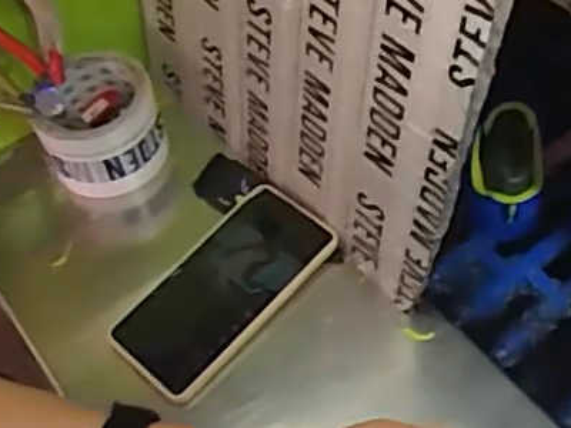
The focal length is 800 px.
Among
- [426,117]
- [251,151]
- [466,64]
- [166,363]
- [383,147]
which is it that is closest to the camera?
[466,64]

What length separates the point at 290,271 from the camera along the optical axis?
0.57 meters

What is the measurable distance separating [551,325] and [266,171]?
24.3 cm

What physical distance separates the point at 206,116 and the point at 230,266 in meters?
0.16

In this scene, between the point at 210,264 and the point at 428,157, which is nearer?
the point at 428,157

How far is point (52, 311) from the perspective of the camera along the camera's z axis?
2.974 ft

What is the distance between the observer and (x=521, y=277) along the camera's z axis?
0.62 m

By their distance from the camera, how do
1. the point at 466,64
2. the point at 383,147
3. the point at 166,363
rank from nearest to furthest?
the point at 466,64 < the point at 383,147 < the point at 166,363

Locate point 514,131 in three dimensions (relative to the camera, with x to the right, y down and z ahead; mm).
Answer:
(170, -61, 599)

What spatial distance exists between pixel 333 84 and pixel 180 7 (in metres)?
0.19

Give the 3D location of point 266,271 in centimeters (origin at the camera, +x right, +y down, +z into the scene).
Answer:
(-1.4, 4.1, 57.4)

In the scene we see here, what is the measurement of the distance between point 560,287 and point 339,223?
0.18 metres

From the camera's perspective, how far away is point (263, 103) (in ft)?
1.96

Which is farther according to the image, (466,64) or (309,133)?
(309,133)

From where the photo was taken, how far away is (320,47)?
500 millimetres

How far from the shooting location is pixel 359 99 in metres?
0.49

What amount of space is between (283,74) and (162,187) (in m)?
0.18

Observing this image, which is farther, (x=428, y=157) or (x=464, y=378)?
(x=464, y=378)

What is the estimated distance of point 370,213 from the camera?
54.2cm

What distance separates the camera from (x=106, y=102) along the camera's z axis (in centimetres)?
67.7

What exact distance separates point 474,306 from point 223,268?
191 millimetres

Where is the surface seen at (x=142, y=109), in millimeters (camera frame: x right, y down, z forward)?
(-109, -80, 610)

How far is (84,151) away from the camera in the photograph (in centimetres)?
61.0
